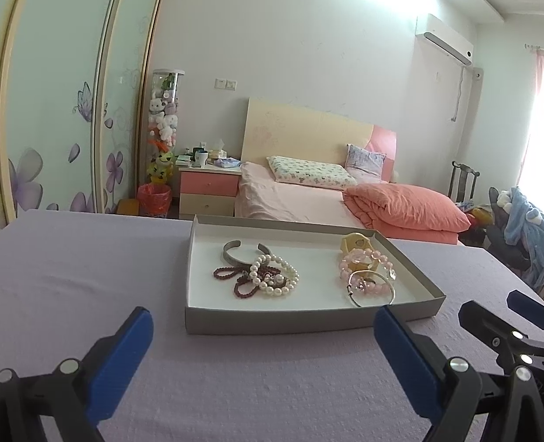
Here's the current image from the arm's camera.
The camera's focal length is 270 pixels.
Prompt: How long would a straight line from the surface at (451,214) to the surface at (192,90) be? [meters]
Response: approx 2.09 m

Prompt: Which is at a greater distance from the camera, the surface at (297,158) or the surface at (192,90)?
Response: The surface at (297,158) is more distant.

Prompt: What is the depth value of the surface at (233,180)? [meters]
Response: 1.98 m.

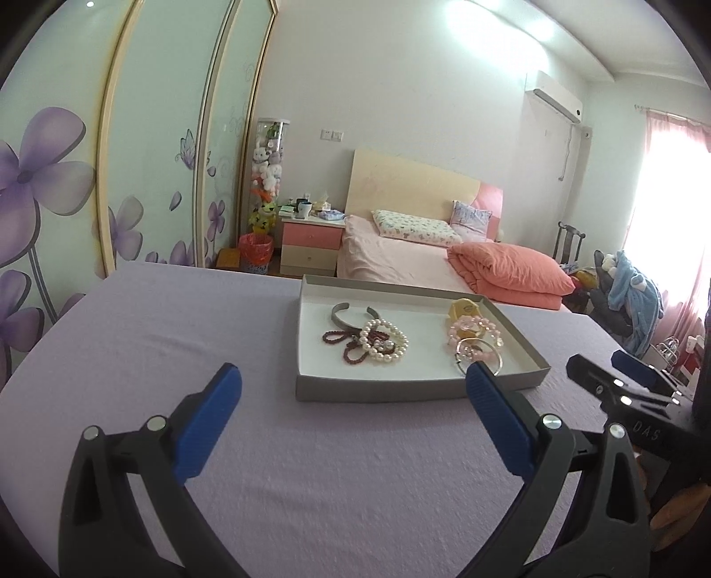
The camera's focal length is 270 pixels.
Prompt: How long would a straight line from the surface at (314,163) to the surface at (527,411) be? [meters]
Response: approx 2.27 m

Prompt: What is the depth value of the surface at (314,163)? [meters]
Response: 2.04 m.

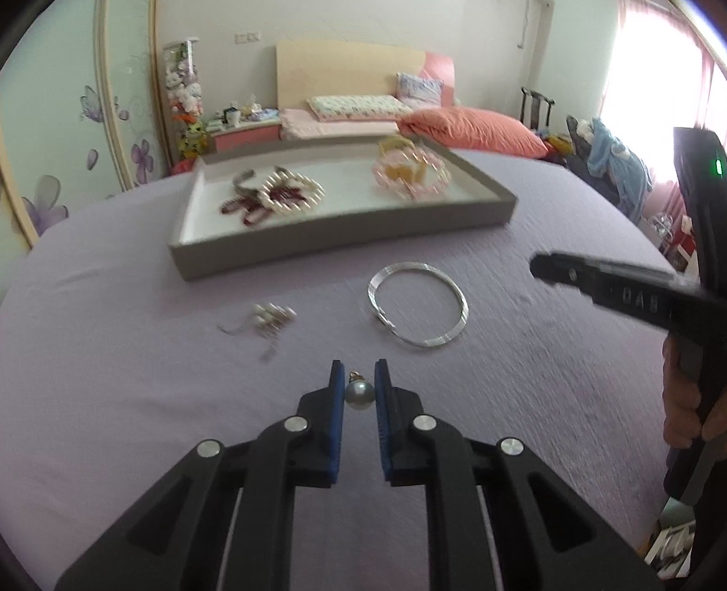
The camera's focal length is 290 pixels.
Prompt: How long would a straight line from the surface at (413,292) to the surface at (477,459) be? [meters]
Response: approx 0.15 m

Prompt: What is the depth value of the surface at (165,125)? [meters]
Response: 1.42 m.

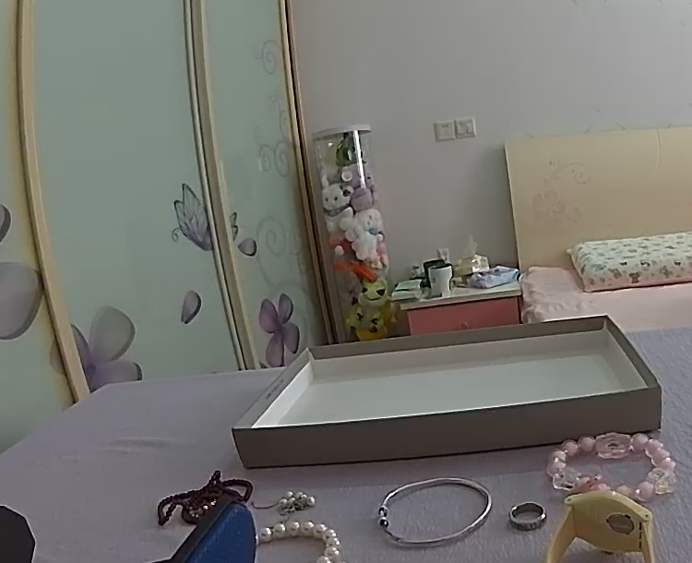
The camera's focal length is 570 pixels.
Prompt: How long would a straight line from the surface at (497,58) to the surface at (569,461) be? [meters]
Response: approx 2.29 m

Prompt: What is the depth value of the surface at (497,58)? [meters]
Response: 2.29 m.

